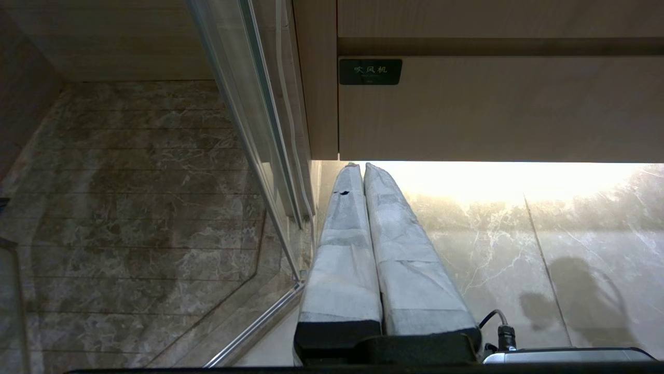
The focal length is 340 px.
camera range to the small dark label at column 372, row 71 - 51.3 centimetres.
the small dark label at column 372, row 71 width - 4.0 centimetres.
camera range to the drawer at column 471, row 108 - 57.5 centimetres.
